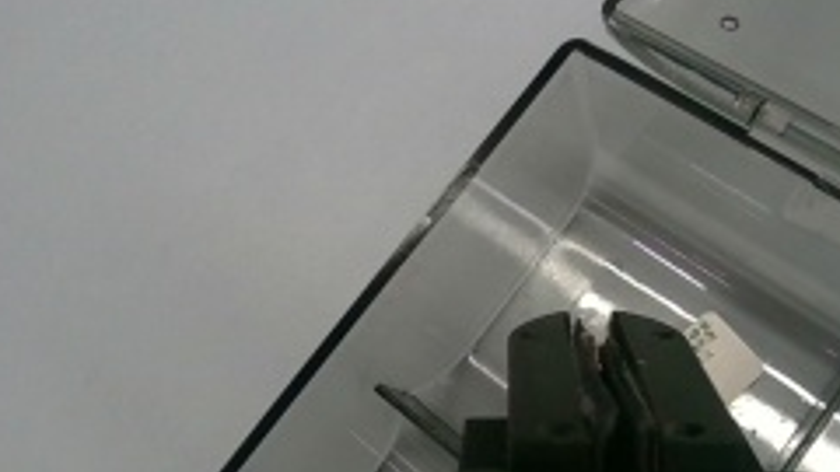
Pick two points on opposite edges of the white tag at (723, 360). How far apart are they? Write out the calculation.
Real size ≈ 1.4 cm
Edges: (694, 327), (748, 387)
Size in pixels = √((748 - 694)² + (387 - 327)²) = 81 px
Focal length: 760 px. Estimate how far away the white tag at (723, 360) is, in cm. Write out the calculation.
Distance from the camera = focal length · real size / size in pixels = 760 · 1.4 / 81 = 13.1 cm
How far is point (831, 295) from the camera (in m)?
0.134
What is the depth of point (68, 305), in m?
0.175
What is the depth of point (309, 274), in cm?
16.5
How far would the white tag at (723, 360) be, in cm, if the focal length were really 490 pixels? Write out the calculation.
Distance from the camera = focal length · real size / size in pixels = 490 · 1.4 / 81 = 8.5 cm
